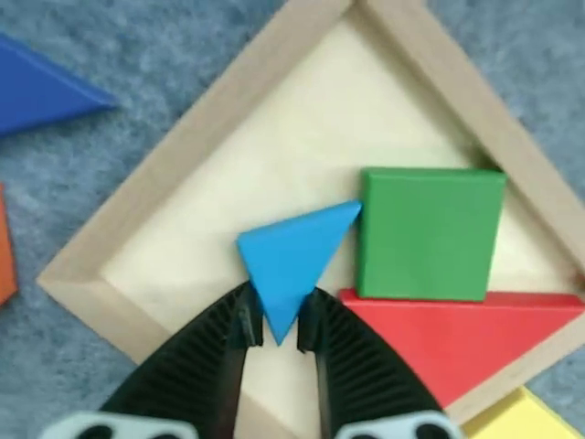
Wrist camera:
Where along the depth axis is point (514,421), counting from the camera? Use cm.
Answer:
I'd estimate 12 cm.
How far away from the viewer does point (269,57) sit? Use cm.
Answer:
Its depth is about 9 cm.
Let me know the depth of the square wooden tray at (184,158). Use cm.
Answer:
Maybe 10 cm.
What's the distance to point (381,176) from the camera position? Use cm.
Answer:
10 cm from the camera.
From the camera, how far is point (196,21)? Use cm.
Answer:
It's 10 cm away.
What's the range from the camera to point (111,219)? Use cm.
Answer:
11 cm.
I'd like the distance from the camera to point (554,53). Use cm.
Answer:
About 10 cm from the camera.
How far do you reckon the square wooden tray at (184,158) is from point (269,57)? Use cm.
Answer:
I'd say 3 cm.
